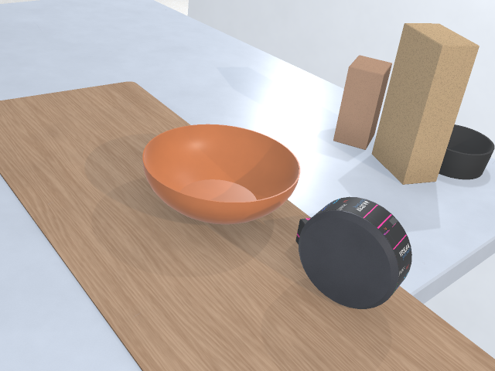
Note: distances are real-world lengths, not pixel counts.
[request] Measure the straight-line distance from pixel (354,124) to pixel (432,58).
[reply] roughly 143 millimeters
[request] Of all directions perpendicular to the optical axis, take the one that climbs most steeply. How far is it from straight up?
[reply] roughly 31 deg
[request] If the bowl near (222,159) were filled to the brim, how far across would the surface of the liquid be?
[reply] roughly 145 millimeters
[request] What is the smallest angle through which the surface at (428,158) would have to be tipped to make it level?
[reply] roughly 90 deg
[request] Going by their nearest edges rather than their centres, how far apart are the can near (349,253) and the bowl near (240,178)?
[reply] roughly 42 millimeters
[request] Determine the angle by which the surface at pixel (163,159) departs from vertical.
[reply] roughly 35 deg
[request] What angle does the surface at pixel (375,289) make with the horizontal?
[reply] roughly 90 deg
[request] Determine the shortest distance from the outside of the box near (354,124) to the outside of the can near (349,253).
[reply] roughly 248 millimeters
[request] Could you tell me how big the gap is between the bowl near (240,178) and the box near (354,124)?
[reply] roughly 142 millimeters
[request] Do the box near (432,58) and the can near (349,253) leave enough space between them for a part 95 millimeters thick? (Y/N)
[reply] Y
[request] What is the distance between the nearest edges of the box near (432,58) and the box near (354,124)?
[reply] roughly 10 millimeters
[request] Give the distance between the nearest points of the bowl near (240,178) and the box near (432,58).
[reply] roughly 142 millimeters
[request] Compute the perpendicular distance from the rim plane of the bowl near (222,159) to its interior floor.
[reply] roughly 46 millimeters
